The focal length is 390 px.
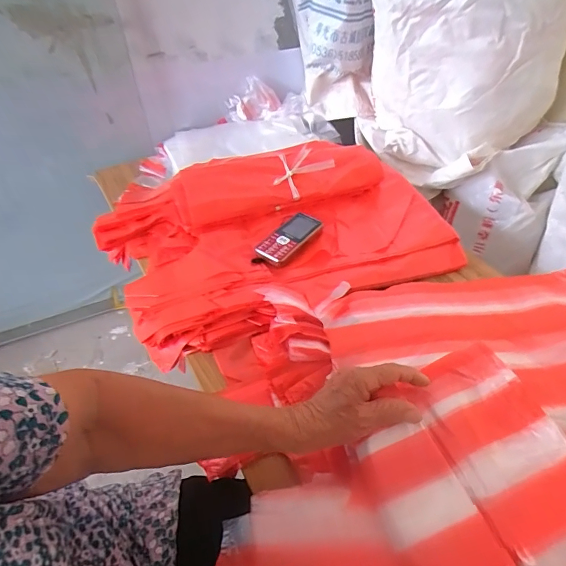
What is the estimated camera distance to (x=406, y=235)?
0.64 metres

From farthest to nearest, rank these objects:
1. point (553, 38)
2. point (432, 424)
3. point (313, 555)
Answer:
point (553, 38) → point (432, 424) → point (313, 555)

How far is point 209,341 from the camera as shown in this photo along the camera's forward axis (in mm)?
518

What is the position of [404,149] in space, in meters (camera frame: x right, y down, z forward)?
(0.258, -0.285, 0.840)

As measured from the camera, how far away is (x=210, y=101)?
95.2cm

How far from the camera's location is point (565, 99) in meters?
0.86

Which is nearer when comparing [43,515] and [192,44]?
[43,515]

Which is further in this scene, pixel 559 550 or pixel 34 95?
pixel 34 95

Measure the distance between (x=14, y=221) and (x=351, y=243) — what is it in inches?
35.17

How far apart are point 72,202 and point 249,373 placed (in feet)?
2.53

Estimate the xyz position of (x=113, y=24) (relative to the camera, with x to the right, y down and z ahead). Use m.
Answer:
(-0.298, -0.454, 0.690)

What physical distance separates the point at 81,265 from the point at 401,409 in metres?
1.01

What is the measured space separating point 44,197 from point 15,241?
0.522 feet

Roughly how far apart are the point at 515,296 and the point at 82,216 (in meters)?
1.00

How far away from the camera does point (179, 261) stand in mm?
607

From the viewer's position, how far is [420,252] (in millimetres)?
625

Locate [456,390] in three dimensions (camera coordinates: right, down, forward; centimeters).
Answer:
(17.2, 10.7, 39.1)

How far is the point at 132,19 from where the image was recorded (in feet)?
2.39

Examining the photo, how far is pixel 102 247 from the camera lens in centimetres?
67.7

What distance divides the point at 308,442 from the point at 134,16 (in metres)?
0.78

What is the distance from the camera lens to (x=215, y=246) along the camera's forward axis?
2.048 feet

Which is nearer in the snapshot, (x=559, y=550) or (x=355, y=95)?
(x=559, y=550)

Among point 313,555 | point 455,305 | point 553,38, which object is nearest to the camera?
point 313,555
